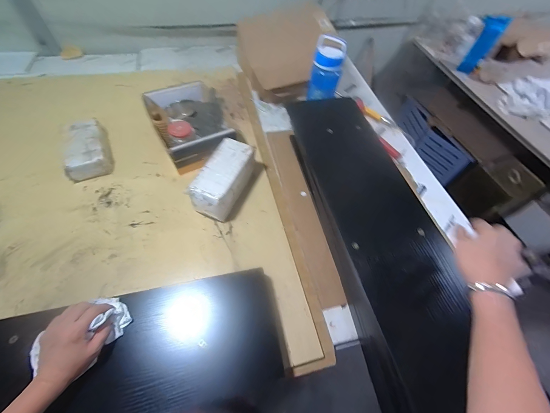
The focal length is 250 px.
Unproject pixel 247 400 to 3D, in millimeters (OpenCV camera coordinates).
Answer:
(-53, 378, 479)

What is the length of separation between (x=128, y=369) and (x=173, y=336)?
0.09m

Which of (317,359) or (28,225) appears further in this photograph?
(28,225)

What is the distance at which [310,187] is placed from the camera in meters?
0.79

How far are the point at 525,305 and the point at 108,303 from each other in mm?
2425

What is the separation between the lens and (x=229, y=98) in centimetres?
99.0

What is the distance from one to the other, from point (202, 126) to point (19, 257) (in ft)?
2.02

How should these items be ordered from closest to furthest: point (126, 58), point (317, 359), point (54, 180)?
point (317, 359) → point (54, 180) → point (126, 58)

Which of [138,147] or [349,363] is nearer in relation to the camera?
[138,147]

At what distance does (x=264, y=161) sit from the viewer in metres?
0.86

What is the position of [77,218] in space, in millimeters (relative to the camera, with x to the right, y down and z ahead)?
(-550, 34, 685)

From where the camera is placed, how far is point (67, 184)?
2.509ft

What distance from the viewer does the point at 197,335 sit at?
0.51m

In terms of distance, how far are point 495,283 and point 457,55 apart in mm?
1652

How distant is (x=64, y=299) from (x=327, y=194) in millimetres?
720

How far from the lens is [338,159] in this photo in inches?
29.12

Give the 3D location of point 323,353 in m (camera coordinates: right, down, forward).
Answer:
(0.106, 0.323, 0.543)

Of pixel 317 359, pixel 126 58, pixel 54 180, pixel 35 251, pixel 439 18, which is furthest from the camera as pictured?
pixel 439 18

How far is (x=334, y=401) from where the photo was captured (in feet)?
3.97

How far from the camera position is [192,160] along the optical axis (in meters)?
0.77

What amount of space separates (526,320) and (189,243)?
2.32 m

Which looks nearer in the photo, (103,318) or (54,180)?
(103,318)

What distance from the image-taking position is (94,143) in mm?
767
